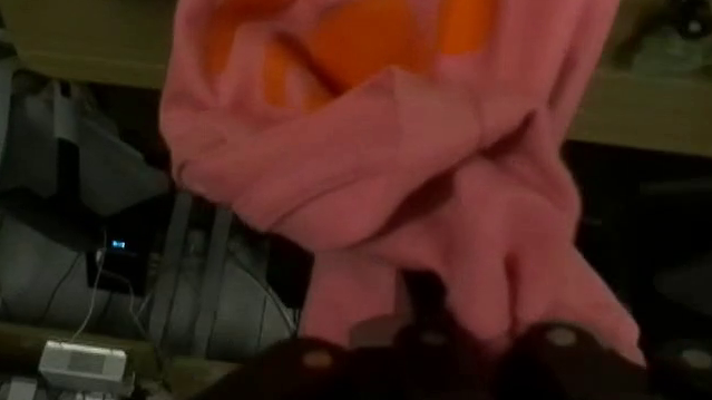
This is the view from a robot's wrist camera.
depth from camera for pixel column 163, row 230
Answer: 308.3 cm
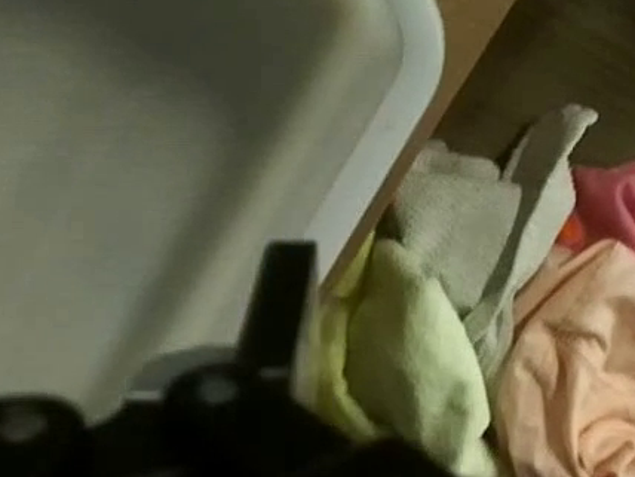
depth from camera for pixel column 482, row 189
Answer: 72.8 cm
